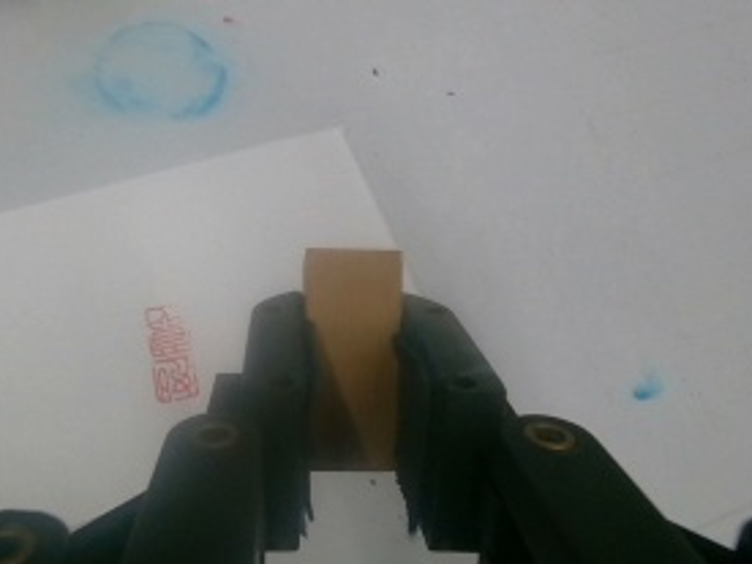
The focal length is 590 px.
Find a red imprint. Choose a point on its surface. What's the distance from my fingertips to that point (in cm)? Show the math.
Where the fingertips would meet: at (345, 361), depth: about 11.2 cm
Red imprint: at (167, 358), depth: about 18.7 cm
Ahead = object depth - fingertip depth = 18.7 - 11.2 = 7.5 cm
Right of the fingertips: about -5.0 cm
Down from the fingertips: about 0.4 cm
Total distance = sqrt(ahead^2 + right^2 + down^2) = sqrt(7.5^2 + (-5.0)^2 + 0.4^2) = 9.0 cm
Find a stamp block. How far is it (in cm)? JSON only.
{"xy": [352, 350], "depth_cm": 9.9}
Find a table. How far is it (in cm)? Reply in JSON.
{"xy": [608, 164], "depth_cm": 23.1}
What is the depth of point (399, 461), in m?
0.094
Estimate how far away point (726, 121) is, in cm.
24.5
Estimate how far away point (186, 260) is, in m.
0.198
